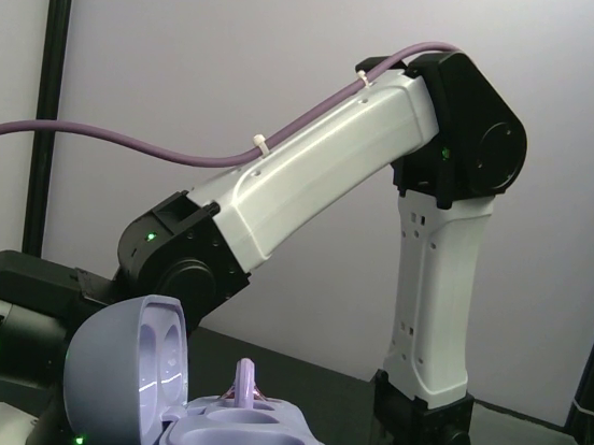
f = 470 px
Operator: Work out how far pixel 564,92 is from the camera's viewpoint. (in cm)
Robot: approximately 71.6 cm
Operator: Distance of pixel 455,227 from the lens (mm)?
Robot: approximately 387 mm
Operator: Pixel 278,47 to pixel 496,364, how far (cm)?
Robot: approximately 62.7 cm
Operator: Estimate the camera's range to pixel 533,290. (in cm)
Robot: approximately 75.9 cm
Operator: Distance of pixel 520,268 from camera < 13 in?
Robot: no
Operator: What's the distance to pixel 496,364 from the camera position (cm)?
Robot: approximately 78.4 cm
